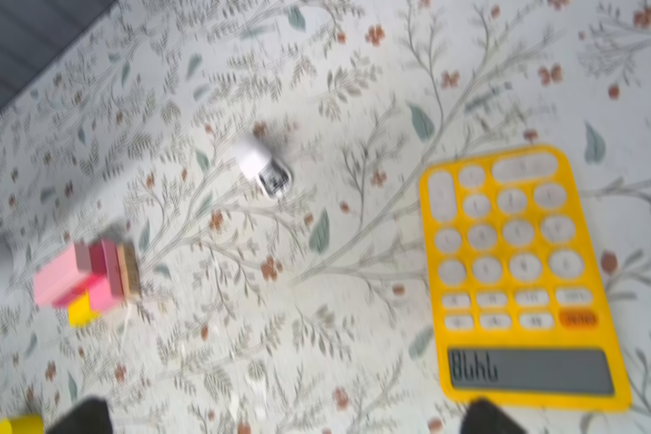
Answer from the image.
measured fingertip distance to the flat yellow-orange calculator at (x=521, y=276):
18 cm
